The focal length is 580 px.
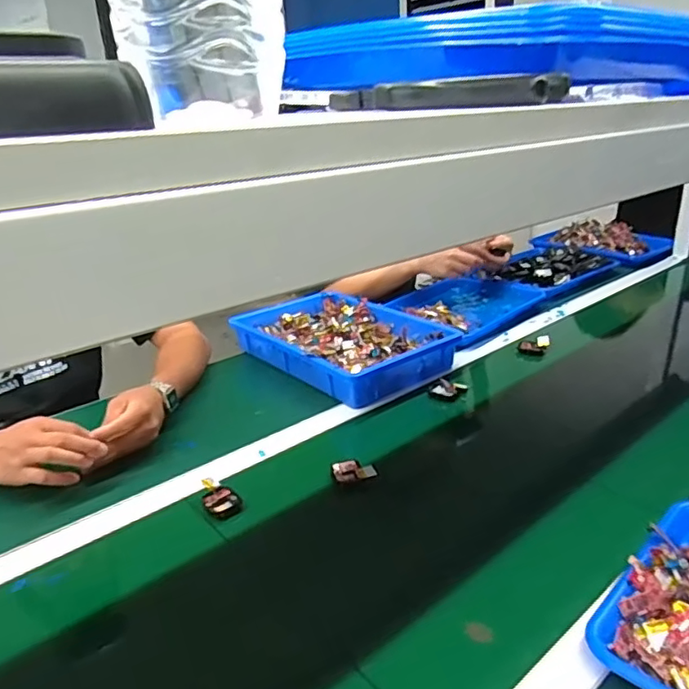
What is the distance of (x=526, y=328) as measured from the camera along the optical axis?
111.5 centimetres

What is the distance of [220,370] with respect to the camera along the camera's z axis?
1.007 m

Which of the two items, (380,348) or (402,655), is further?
(380,348)

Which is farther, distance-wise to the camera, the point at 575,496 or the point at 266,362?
the point at 266,362

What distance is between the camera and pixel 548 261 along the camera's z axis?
54.46 inches

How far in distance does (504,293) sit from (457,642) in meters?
0.887

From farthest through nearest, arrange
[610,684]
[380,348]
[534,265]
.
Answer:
1. [534,265]
2. [380,348]
3. [610,684]

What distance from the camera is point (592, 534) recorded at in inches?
23.44

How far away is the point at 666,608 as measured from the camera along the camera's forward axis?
1.557ft

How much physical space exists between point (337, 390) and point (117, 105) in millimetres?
709

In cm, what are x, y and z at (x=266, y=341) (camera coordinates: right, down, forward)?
(-13.5, -0.5, 100.2)

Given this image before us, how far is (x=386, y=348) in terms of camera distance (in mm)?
1012

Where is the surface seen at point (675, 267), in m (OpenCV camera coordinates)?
(0.867, -0.202, 1.520)

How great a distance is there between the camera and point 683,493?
0.638 metres

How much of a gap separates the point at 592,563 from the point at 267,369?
0.605 metres

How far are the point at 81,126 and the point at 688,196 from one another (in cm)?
165.3

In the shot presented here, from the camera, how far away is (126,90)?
0.551ft

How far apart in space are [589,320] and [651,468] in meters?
1.503

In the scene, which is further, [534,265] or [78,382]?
[534,265]

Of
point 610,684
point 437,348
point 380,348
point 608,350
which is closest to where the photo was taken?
point 610,684

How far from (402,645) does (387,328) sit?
24.74 inches

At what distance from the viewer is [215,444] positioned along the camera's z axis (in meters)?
0.766

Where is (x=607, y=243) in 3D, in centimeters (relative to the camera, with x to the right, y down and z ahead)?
(67.6, -25.9, 149.0)
